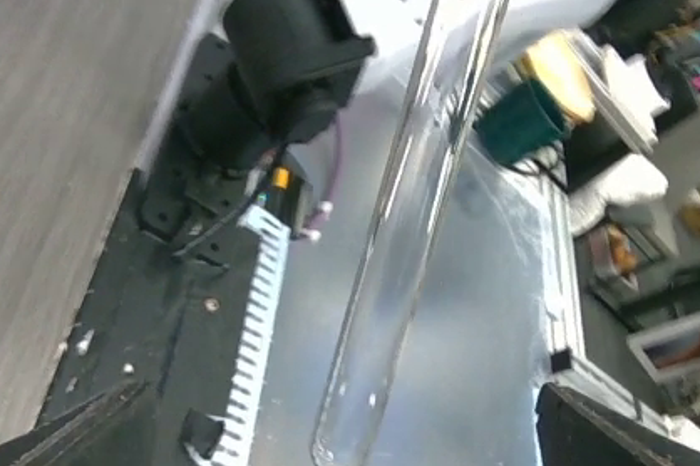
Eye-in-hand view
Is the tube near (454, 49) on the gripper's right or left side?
right

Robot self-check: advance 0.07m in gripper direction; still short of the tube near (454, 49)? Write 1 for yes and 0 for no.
0

